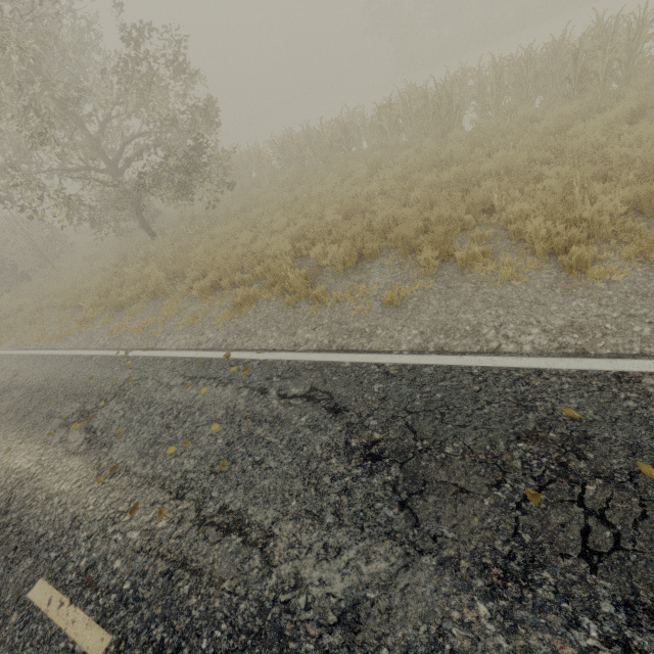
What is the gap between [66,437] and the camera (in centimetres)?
568

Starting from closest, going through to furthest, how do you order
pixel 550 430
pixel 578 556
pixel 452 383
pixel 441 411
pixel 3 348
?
pixel 578 556 < pixel 550 430 < pixel 441 411 < pixel 452 383 < pixel 3 348

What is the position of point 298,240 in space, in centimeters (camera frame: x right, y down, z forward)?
(-78, -241, 912)

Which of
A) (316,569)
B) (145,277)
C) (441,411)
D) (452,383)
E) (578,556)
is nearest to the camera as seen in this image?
(578,556)

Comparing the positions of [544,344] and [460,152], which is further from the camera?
[460,152]

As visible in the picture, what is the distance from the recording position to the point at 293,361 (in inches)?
202

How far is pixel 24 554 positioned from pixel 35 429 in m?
3.03

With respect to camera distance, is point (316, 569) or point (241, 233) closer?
point (316, 569)

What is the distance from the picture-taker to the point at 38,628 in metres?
3.26

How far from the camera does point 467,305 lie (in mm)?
4887

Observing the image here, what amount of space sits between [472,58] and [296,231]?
1104 inches

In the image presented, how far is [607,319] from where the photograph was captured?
385 centimetres

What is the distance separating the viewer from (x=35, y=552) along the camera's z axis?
4.01 m

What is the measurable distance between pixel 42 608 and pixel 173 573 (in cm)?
158

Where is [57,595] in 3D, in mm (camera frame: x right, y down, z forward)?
(-2850, 2839, 3461)

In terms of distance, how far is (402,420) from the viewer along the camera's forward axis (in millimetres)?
3594

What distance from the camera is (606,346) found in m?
3.55

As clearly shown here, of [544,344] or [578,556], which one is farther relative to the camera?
[544,344]

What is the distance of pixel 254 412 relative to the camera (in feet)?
14.8

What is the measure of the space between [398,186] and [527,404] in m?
7.59

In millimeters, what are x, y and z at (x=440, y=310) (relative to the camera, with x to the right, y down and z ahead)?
(1748, -259, 5016)
